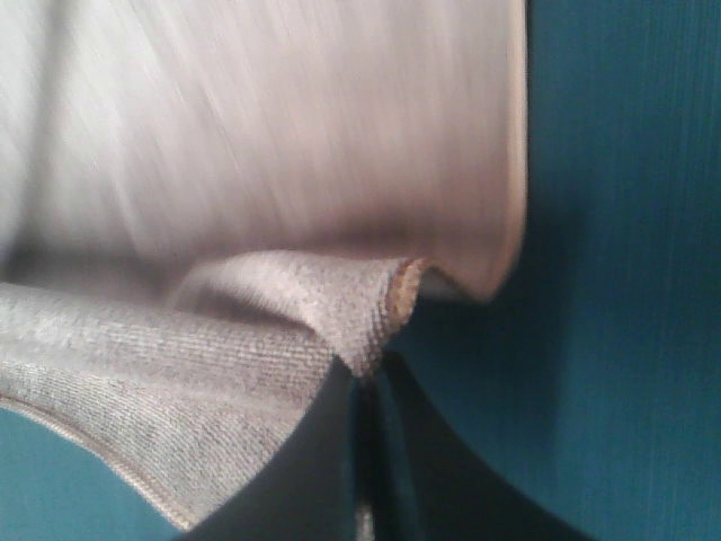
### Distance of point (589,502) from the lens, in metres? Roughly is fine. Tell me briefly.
Estimated at 0.17 meters.

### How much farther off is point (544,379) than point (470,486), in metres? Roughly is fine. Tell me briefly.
0.10 meters.

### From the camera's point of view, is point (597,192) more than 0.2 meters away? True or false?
false

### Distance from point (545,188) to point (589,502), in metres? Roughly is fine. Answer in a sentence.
It comes to 0.10 meters.

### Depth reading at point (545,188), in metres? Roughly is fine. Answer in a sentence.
It's 0.17 meters away.

